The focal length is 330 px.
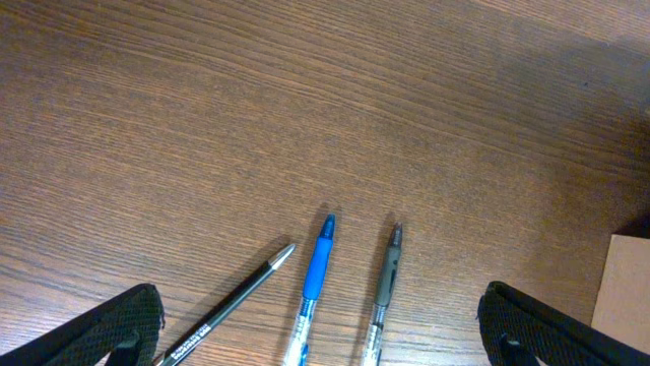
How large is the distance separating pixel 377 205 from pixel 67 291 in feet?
0.677

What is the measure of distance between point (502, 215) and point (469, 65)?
114mm

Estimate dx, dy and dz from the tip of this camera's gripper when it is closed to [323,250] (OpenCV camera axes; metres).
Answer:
(-0.001, 0.010, 0.121)

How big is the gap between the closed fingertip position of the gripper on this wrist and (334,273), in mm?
135

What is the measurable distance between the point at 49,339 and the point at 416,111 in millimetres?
227

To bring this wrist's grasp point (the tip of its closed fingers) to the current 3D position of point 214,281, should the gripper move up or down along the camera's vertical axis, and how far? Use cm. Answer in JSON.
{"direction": "down", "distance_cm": 3.0}

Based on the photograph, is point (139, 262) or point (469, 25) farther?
point (469, 25)

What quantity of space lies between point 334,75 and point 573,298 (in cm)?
24.7

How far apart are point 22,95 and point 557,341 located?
0.287 metres

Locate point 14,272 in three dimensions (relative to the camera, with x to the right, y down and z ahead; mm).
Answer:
(-191, 55, 201)

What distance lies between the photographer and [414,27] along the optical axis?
0.239 meters

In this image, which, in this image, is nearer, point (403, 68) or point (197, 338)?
point (197, 338)

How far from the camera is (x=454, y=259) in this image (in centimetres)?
23.9

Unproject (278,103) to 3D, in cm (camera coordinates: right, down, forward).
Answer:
(-3.2, -5.5, 22.5)

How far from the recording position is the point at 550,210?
25.0 cm

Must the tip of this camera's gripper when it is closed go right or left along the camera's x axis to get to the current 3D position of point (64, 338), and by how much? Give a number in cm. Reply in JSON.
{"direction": "left", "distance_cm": 4.9}

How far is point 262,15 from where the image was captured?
0.225 m

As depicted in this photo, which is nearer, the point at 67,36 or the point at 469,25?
the point at 67,36

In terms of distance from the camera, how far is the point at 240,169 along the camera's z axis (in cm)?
22.0

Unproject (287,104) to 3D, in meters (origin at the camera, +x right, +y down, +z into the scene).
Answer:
(-0.026, -0.054, 0.226)

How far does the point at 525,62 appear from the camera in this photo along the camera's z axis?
250mm

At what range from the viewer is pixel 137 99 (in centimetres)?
21.3

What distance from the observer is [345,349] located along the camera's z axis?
226mm

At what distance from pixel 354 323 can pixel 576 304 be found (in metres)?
0.174

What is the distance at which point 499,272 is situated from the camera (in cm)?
24.3
